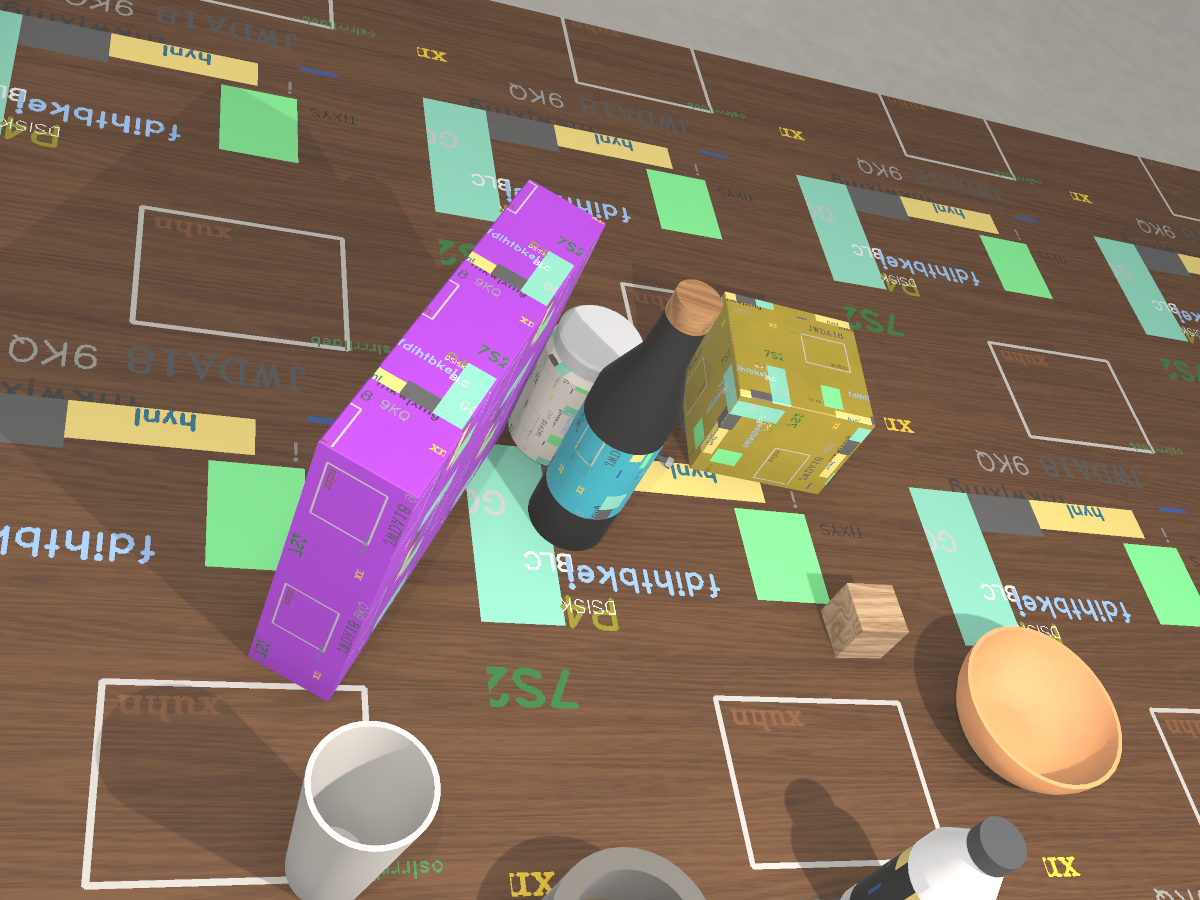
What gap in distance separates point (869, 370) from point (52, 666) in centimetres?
72.6

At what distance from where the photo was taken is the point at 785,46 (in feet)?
10.992

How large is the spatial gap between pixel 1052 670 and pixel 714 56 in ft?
2.497

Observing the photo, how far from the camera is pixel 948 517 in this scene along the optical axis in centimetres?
106.4

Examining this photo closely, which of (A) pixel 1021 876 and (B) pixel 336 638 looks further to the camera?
(A) pixel 1021 876

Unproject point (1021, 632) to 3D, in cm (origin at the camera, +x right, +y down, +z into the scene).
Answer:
(31.2, 13.5, 94.1)

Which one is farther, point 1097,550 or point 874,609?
point 1097,550

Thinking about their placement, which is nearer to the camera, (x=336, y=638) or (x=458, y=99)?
(x=336, y=638)

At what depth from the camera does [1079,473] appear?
1.166m

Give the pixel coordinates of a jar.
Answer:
(567,376)

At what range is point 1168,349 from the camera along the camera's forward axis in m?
1.354

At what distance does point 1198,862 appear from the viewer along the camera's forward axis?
93.4cm

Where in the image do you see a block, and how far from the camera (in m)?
(864, 621), 0.904 m

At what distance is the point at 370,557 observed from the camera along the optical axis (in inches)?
25.62

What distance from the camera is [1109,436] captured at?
3.998ft

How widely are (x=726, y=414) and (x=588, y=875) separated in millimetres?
367

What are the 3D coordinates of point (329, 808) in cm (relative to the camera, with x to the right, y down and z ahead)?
(-14.8, 19.6, 69.6)

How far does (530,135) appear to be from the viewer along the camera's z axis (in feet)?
3.854

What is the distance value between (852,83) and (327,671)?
296.0 cm
